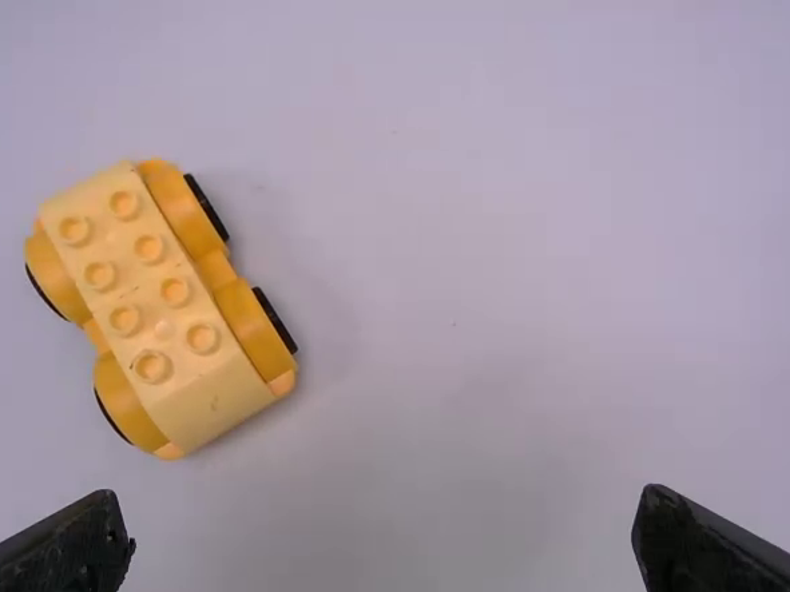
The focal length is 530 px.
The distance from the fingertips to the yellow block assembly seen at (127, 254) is 109 mm.
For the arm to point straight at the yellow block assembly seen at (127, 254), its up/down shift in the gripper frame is 25 mm up.
